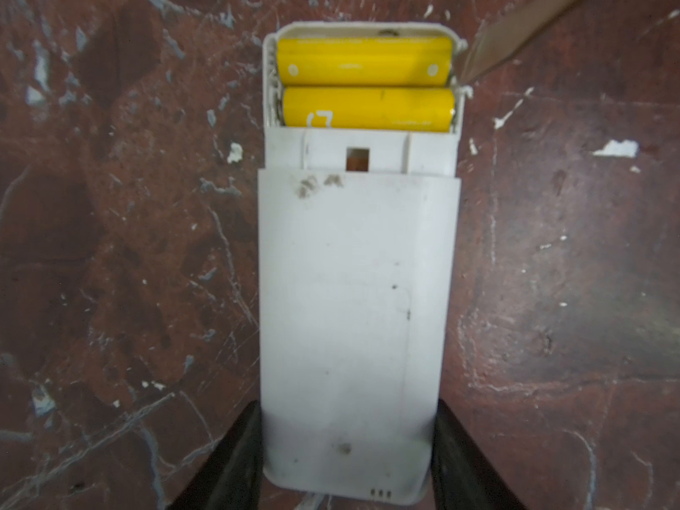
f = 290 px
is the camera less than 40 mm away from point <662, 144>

No.

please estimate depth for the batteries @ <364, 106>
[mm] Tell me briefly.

The depth of the batteries @ <364, 106> is 71 mm.

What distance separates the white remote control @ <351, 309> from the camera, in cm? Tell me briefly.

The white remote control @ <351, 309> sits 7.6 cm from the camera.

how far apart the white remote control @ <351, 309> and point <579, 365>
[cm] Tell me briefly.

The straight-line distance between the white remote control @ <351, 309> and point <579, 365> is 7.6 cm.

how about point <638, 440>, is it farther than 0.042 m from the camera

Yes.

